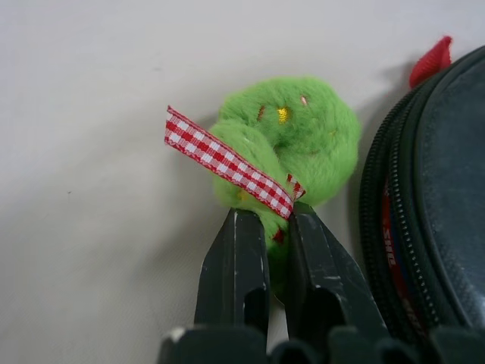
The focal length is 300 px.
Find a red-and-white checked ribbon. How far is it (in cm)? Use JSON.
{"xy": [184, 134], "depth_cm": 7.5}
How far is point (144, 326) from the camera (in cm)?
9.3
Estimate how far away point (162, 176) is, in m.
0.116
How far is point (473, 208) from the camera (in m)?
0.097
